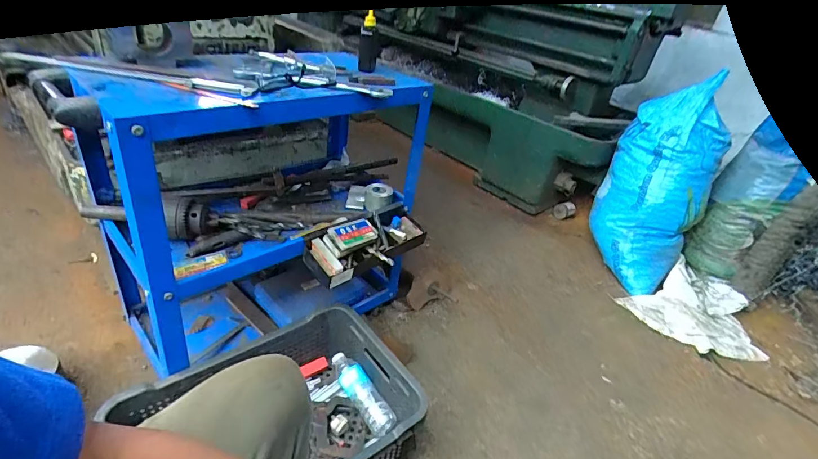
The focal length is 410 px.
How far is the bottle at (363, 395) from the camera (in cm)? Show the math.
Opposite edges: (336, 354), (388, 431)
Actual size ≈ 21.8 cm
Size in the image = √((388 - 336)² + (431 - 354)²) = 93 px
Distance = focal length · actual size / size in the image = 410 · 21.8 / 93 = 96.1 cm
